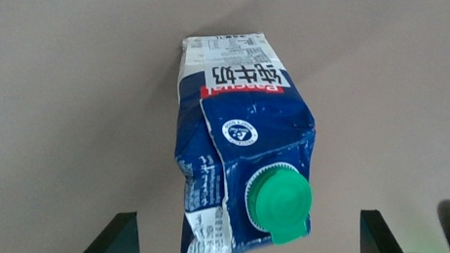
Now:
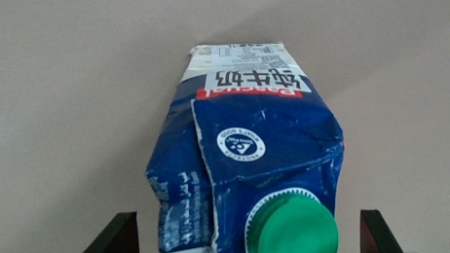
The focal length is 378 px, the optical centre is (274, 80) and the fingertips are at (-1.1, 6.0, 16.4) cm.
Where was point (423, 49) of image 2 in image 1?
[384, 34]
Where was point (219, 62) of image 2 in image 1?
[211, 56]
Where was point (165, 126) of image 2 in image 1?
[180, 119]
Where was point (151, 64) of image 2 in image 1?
[147, 55]
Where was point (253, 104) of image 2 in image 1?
[246, 100]
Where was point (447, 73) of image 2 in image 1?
[405, 54]
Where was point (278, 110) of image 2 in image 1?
[265, 104]
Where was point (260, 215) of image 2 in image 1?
[256, 184]
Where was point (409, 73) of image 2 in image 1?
[372, 55]
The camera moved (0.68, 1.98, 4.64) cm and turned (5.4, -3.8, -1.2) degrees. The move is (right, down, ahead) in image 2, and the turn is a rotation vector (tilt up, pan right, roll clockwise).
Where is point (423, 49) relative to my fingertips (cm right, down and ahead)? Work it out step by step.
In image 1: (384, 34)
Lens distortion: small
With the camera's turn undone = (384, 34) rotated by (-5.4, 3.8, 1.2) degrees = (412, 72)
Shift in y = 72 - 49 = 23 px
Pixels from centre = 72 - 80 = -8 px
Depth = (focal length * move down - pixels from centre * move ahead) / shift = (378 * 1.98 - (-8) * 4.64) / 23 = (748.44 - (-37.12)) / 23 = 785.56 / 23 = 34.2 cm
Right of the camera = (x - centre x) * depth / focal length = (423 - 274) * 34.2 / 378 = 13.5 cm
Down from the camera = (y - centre y) * depth / focal length = (49 - 80) * 34.2 / 378 = -2.8 cm
From the fingertips = (right, down, depth) - fingertips = (13.5, -2.8, 34.2) - (-1.1, 6.0, 16.4) = (14.6, -8.8, 17.8) cm
Would the fingertips close on that exact spot? no
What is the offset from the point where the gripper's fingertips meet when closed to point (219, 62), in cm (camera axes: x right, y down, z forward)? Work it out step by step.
In image 1: (211, 56)
Lens distortion: small
With the camera's turn undone = (211, 56) rotated by (-5.4, 3.8, 1.2) degrees = (237, 91)
Shift in y = 91 - 62 = 29 px
Pixels from centre = 91 - 80 = 11 px
Depth = (focal length * move down - pixels from centre * move ahead) / shift = (378 * 1.98 - 11 * 4.64) / 29 = (748.44 - 51.04) / 29 = 697.4 / 29 = 24.0 cm
Right of the camera = (x - centre x) * depth / focal length = (219 - 274) * 24.0 / 378 = -3.5 cm
Down from the camera = (y - centre y) * depth / focal length = (62 - 80) * 24.0 / 378 = -1.1 cm
From the fingertips = (right, down, depth) - fingertips = (-3.5, -1.1, 24.0) - (-1.1, 6.0, 16.4) = (-2.4, -7.1, 7.6) cm
Would the fingertips close on that exact spot? no
